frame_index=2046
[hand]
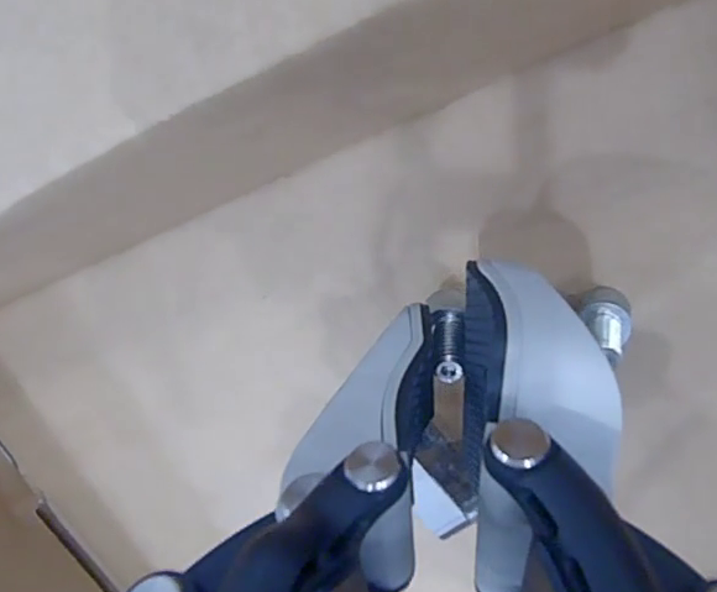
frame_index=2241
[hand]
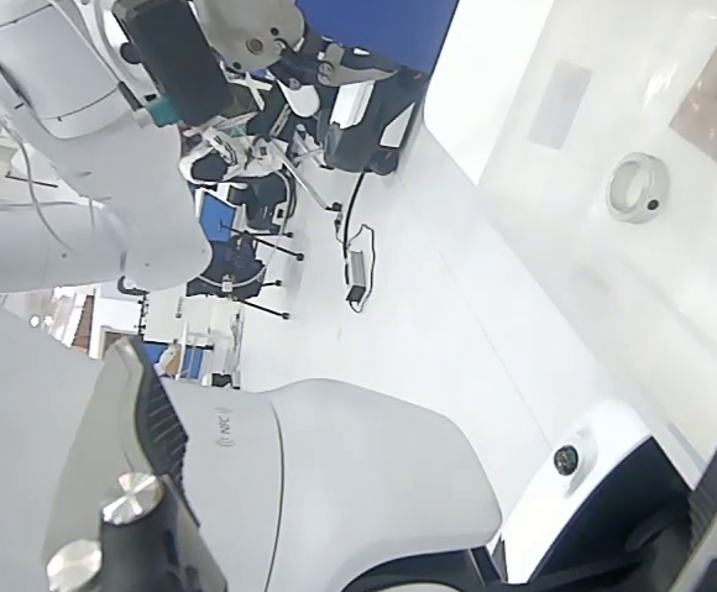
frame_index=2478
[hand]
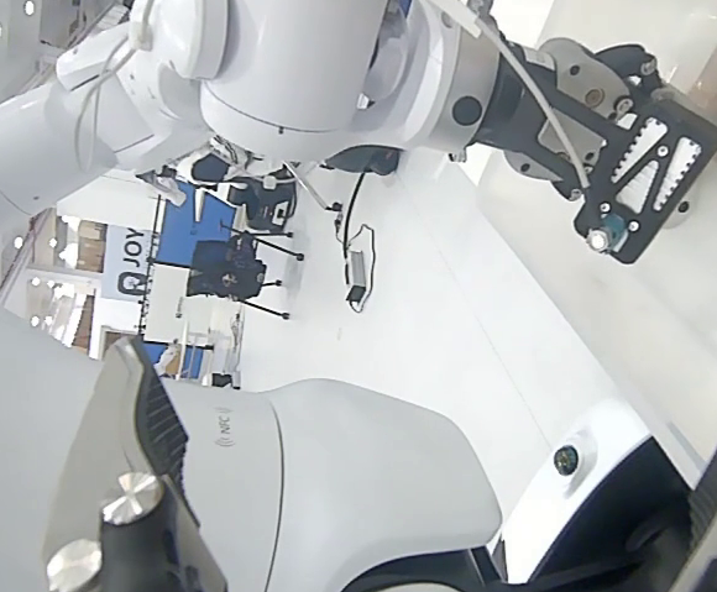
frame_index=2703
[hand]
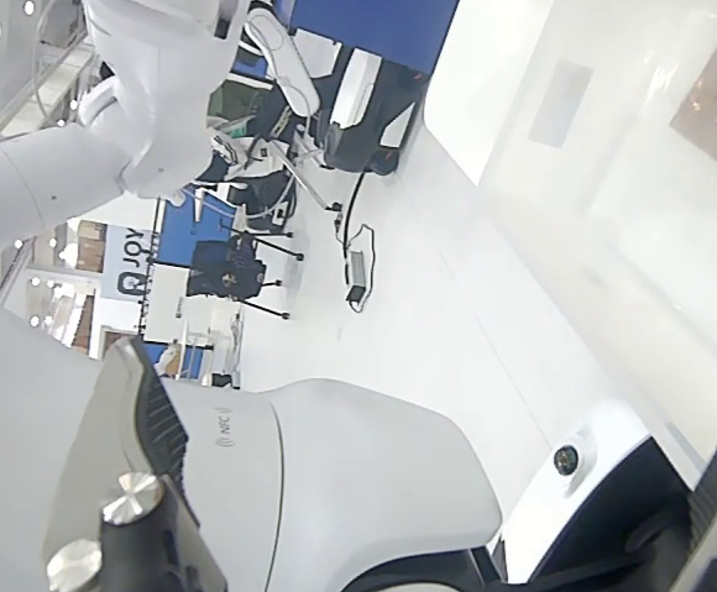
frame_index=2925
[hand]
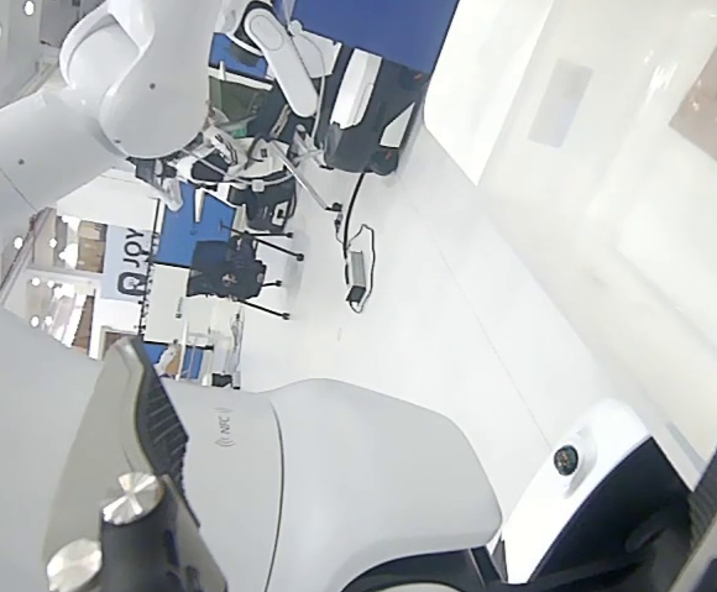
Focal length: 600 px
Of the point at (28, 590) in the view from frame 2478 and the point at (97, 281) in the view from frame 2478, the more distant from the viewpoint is the point at (97, 281) in the view from frame 2478.
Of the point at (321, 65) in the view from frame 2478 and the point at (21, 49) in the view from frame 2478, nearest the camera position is the point at (321, 65) in the view from frame 2478.
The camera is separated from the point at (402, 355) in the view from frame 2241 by 226.2 centimeters.
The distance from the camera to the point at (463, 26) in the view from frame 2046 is 7.1 centimeters.
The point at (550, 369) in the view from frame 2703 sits 148.0 centimeters from the camera.
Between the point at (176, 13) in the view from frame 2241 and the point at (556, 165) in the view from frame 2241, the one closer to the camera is the point at (176, 13) in the view from frame 2241.
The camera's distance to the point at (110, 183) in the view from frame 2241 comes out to 51.8 centimeters.
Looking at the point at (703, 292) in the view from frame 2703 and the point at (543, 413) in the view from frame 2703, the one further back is the point at (543, 413) in the view from frame 2703.
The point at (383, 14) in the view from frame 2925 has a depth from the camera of 138.0 centimeters.
